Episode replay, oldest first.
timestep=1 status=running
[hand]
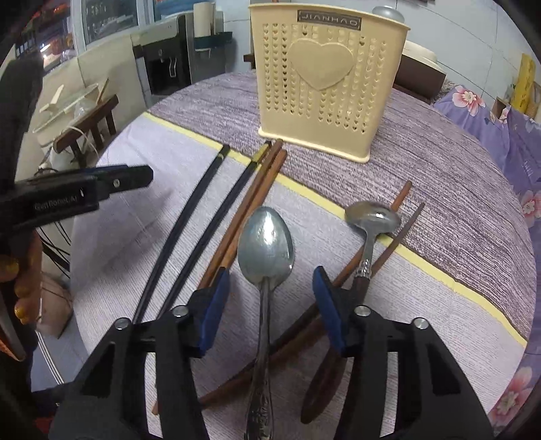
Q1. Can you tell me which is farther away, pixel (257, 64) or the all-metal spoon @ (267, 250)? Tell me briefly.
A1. It's pixel (257, 64).

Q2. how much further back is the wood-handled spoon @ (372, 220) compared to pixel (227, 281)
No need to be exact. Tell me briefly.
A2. It's 28mm deeper.

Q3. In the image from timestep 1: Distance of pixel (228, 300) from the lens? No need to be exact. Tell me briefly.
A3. 122mm.

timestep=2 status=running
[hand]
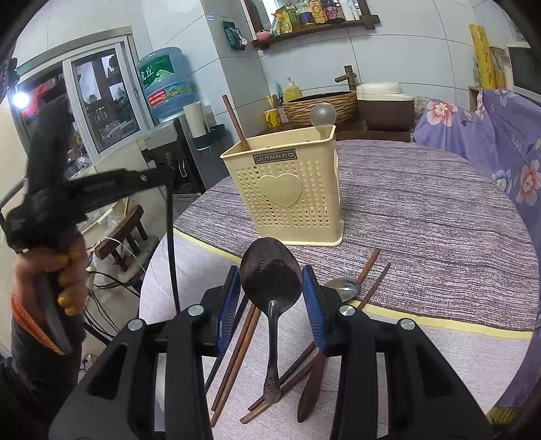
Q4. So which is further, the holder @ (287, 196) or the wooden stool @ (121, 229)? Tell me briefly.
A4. The wooden stool is further.

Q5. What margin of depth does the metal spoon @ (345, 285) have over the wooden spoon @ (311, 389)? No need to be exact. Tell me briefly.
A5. That's about 79mm.

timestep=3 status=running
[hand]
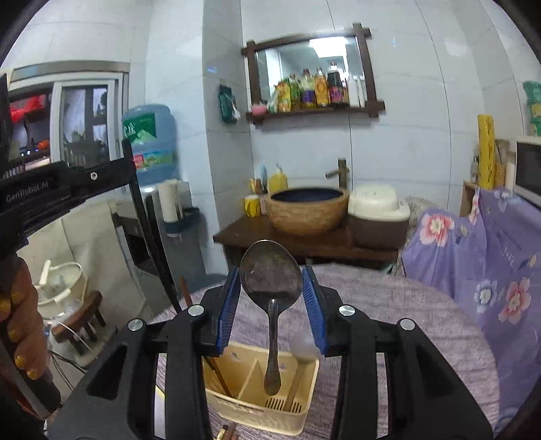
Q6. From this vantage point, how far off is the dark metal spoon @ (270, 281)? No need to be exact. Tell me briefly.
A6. It's 124mm away.

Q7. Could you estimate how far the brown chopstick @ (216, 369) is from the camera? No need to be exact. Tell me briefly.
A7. Estimated at 203mm.

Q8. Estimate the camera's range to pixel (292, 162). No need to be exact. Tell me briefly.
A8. Somewhere near 1164mm.

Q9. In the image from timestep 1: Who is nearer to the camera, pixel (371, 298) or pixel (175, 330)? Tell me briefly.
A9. It's pixel (175, 330).

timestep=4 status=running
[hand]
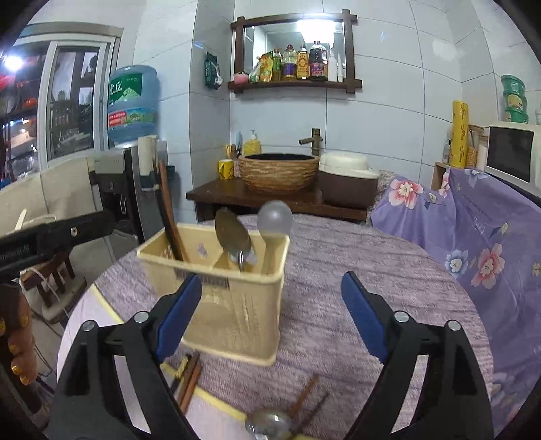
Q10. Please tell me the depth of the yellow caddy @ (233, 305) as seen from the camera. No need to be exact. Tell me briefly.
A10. 169mm, roughly.

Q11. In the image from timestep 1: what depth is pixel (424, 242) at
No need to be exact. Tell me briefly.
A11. About 145mm from the camera.

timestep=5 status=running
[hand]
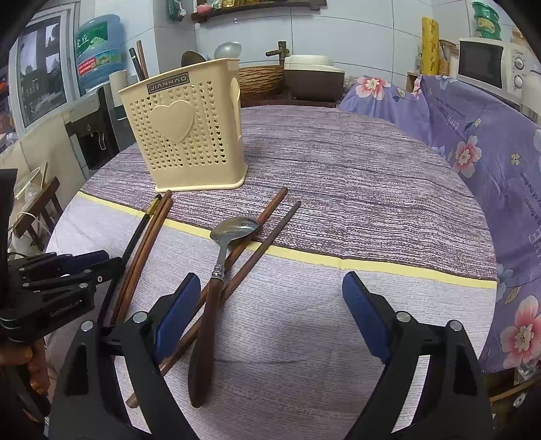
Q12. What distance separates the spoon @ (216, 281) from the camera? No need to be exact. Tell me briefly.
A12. That's 143mm.

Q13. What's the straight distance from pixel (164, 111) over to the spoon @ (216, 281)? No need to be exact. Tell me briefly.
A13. 185mm or so.

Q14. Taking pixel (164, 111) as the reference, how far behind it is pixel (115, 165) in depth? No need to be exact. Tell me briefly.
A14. by 191mm

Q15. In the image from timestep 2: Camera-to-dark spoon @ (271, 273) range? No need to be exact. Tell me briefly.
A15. It's about 120mm away.

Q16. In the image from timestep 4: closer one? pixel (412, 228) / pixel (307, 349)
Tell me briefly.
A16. Pixel (307, 349) is the nearer one.

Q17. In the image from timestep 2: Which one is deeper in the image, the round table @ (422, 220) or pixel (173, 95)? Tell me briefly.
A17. Pixel (173, 95) is farther.

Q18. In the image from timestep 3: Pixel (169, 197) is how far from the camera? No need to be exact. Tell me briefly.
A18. Depth: 788mm.

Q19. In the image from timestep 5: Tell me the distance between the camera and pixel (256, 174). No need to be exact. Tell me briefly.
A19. It's roughly 279mm from the lens.

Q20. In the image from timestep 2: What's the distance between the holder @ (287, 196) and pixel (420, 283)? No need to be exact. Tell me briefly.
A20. My estimate is 201mm.

